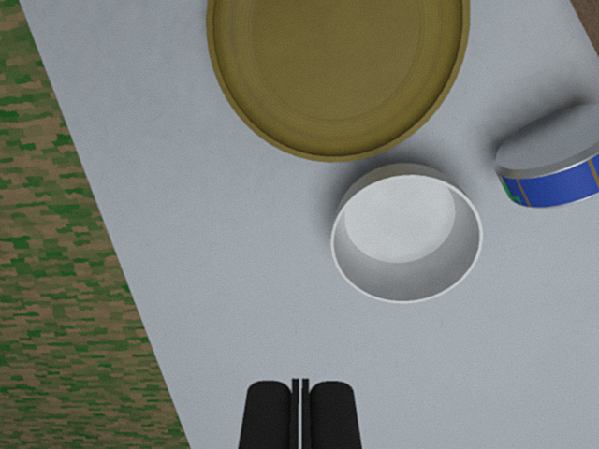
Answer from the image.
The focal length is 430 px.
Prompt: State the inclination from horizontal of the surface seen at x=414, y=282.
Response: 83 deg

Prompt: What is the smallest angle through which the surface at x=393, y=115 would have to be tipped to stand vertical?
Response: 75 deg

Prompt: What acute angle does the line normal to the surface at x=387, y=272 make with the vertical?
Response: 73 deg

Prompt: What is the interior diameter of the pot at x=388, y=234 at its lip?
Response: 115 mm

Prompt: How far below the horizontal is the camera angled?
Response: 61 deg

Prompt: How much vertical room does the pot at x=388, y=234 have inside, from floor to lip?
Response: 48 mm

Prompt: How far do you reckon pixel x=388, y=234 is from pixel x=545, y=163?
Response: 148 mm

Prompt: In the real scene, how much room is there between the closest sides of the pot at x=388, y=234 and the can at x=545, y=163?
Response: 25 mm

